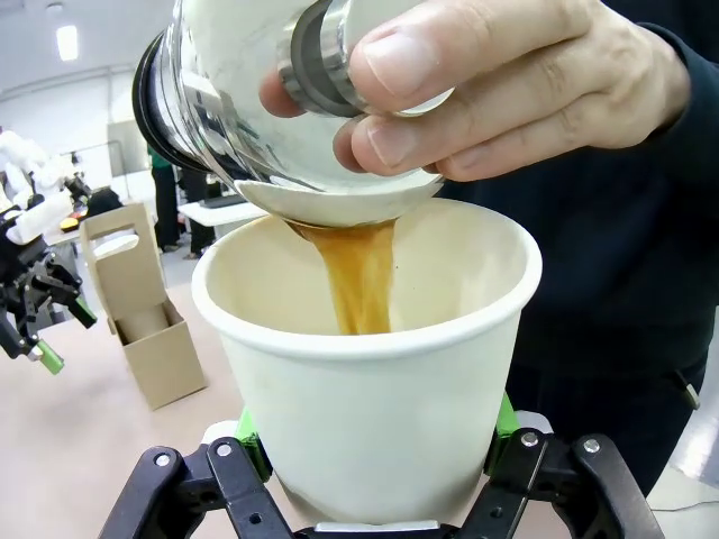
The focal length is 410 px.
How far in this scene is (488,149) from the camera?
0.345 feet

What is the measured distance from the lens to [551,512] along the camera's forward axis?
262mm

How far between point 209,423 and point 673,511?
149.7 cm

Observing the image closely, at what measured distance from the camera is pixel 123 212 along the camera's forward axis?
448 millimetres

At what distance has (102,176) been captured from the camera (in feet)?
16.796

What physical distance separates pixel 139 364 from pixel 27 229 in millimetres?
198

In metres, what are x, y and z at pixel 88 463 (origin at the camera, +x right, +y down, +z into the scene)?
(-0.288, 0.196, 0.335)

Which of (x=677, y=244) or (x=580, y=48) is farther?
(x=677, y=244)

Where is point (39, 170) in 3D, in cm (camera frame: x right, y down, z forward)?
(-164.8, -56.2, 159.4)

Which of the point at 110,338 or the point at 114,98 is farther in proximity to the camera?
the point at 114,98

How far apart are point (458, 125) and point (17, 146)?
2.424m

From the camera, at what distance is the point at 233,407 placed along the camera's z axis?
434 mm

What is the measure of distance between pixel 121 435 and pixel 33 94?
6.373 metres

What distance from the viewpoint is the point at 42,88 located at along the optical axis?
410.6 cm

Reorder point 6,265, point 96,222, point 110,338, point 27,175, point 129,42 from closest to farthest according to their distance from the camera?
1. point 6,265
2. point 96,222
3. point 110,338
4. point 27,175
5. point 129,42

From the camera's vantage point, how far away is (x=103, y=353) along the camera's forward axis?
1.845 feet

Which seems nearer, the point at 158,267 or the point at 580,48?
the point at 580,48

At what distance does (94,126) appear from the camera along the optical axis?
4.838 m

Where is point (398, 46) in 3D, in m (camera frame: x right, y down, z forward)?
(0.007, -0.042, 0.065)

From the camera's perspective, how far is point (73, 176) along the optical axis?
1.695 meters

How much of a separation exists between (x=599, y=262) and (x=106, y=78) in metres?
6.637

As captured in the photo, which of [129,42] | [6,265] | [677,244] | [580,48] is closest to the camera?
[580,48]

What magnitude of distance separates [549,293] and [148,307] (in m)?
0.474
